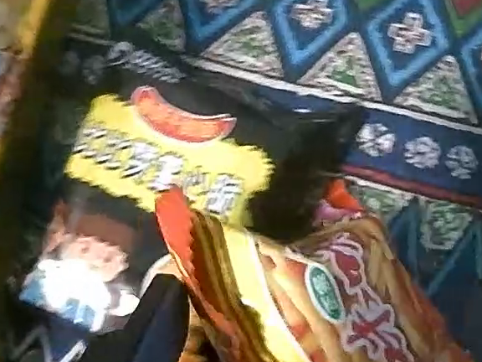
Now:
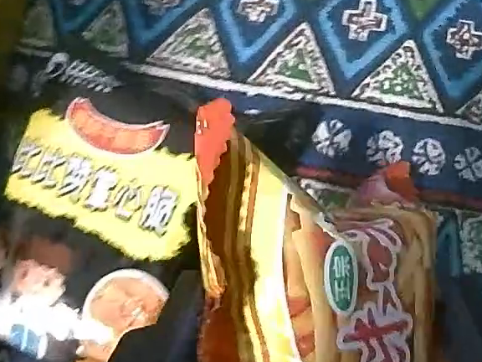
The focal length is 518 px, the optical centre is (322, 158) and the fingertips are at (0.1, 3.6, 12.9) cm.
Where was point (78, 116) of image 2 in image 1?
[144, 104]
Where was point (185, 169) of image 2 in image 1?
[250, 159]
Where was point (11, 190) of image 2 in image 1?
[73, 169]
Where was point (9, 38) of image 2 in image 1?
[63, 23]
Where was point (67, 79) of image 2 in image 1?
[131, 67]
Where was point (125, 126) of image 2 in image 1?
[191, 115]
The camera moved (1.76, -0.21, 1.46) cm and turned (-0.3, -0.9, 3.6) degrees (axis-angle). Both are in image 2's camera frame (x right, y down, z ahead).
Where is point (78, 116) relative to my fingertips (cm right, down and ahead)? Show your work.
Same point in image 1: (144, 104)
Lens distortion: too large to triangulate
Depth by eye ≈ 14.0 cm
Right of the camera ≈ -7.2 cm
Down from the camera ≈ -1.2 cm
From the fingertips = (right, down, depth) - fingertips = (-7.2, -1.2, 14.0) - (0.1, 3.6, 12.9) = (-7.3, -4.8, 1.1) cm
Is that point where the fingertips would close? no
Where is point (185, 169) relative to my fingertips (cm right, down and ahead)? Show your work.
Same point in image 1: (250, 159)
Lens distortion: small
Without the rotation = (250, 159) rotated by (0.3, 0.9, -3.6) degrees = (258, 161)
Disparity in x = 258 - 185 = 73 px
Pixels from centre = 258 - 322 = -64 px
Depth = (focal length * move right - pixels from centre * move ahead) / disparity = (518 * 1.76 - (-64) * 1.46) / 73 = (911.68 - (-93.44)) / 73 = 1005.12 / 73 = 13.8 cm
Right of the camera ≈ -3.8 cm
Down from the camera ≈ 0.3 cm
From the fingertips = (right, down, depth) - fingertips = (-3.8, 0.3, 13.8) - (0.1, 3.6, 12.9) = (-3.9, -3.3, 0.9) cm
Is that point where the fingertips would close? no
